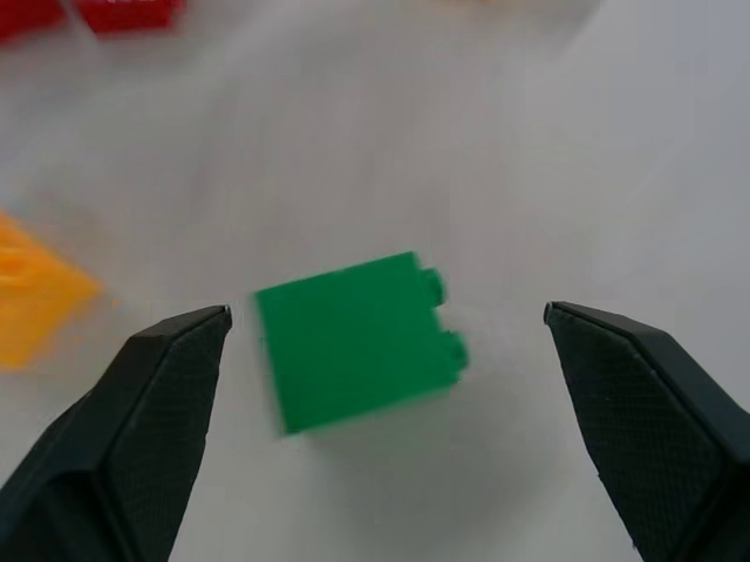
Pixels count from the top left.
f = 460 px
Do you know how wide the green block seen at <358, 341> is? Around 38 mm, I'd say.
